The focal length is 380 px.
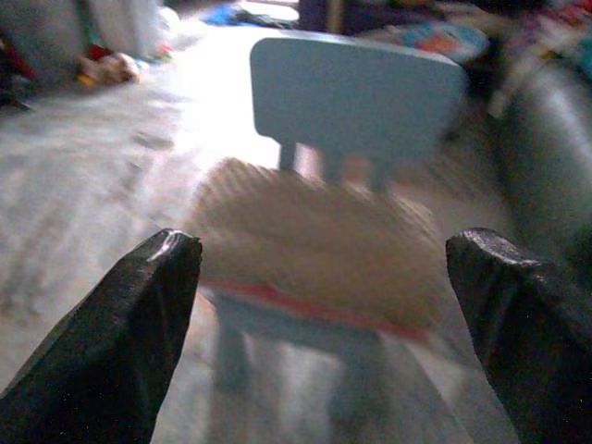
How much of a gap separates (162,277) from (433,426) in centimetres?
89.9

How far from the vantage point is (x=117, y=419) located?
65 mm

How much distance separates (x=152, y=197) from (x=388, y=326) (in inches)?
37.50

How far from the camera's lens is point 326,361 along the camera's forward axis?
0.879 metres

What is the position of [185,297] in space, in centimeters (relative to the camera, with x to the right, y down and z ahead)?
(-2.8, 2.0, 9.4)

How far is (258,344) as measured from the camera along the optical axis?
0.897m

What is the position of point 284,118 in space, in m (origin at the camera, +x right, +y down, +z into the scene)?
(-0.027, -0.178, 0.682)

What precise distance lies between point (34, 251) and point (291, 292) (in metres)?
0.888

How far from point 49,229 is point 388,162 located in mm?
1009

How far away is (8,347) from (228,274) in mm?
659

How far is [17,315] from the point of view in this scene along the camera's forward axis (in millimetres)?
912

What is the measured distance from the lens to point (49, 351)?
0.058 metres

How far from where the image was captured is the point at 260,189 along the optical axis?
667 millimetres

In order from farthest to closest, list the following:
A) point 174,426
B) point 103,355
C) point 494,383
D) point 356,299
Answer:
point 174,426 → point 356,299 → point 494,383 → point 103,355

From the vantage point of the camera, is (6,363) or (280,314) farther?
(6,363)

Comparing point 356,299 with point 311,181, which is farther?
point 311,181

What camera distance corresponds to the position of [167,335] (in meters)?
0.082

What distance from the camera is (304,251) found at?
0.581m

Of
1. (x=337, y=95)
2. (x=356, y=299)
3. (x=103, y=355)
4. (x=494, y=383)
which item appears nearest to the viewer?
(x=103, y=355)

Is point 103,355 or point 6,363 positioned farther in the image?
point 6,363

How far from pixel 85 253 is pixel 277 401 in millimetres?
674

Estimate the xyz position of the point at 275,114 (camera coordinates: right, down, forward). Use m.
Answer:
(-0.044, -0.186, 0.682)

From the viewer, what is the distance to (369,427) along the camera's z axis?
0.797 meters
